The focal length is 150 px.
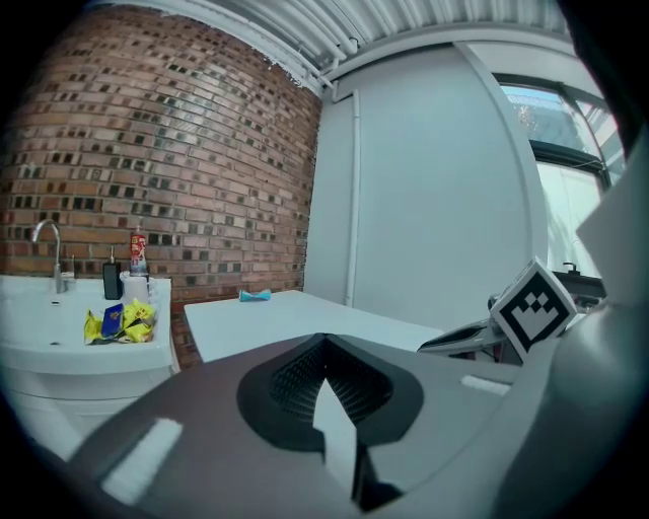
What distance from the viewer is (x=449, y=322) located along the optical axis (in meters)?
0.569

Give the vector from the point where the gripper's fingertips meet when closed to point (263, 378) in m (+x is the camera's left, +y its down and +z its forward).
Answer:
(0.032, -0.005, -0.060)

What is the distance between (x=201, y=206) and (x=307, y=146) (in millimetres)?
900

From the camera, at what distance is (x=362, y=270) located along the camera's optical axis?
86.9cm

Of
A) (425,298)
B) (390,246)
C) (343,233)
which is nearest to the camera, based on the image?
(425,298)

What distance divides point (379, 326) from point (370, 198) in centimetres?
69.0

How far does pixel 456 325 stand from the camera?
0.544 metres

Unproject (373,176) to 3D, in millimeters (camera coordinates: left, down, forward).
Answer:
(-300, -485, 823)

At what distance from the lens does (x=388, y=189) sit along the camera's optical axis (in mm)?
769

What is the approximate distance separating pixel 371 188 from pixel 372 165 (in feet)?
0.494

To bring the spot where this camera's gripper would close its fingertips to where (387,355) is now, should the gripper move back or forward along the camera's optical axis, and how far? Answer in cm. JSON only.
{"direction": "back", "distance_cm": 4.4}

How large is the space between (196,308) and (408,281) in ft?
3.085

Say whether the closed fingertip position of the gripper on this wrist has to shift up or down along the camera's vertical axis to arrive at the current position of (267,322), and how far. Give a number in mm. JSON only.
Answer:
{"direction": "down", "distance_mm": 160}

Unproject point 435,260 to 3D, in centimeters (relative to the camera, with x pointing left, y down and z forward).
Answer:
(-53.1, 0.9, 62.9)

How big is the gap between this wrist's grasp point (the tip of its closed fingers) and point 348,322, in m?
0.463

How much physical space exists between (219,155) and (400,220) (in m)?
0.990

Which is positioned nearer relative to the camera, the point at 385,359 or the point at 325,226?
the point at 385,359

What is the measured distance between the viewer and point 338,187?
985 mm

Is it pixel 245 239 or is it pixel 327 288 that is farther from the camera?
pixel 327 288

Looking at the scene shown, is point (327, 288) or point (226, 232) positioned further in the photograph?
point (327, 288)

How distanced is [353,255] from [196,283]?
2.766 feet

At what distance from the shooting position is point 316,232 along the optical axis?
43.12 inches

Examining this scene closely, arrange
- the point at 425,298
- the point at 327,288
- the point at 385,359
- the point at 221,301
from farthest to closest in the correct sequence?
the point at 327,288, the point at 425,298, the point at 221,301, the point at 385,359

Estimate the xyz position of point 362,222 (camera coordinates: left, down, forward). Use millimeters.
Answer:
(-230, -210, 870)

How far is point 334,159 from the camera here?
3.305ft

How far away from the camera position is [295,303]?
686 millimetres

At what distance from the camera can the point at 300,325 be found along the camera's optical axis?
47.5 cm
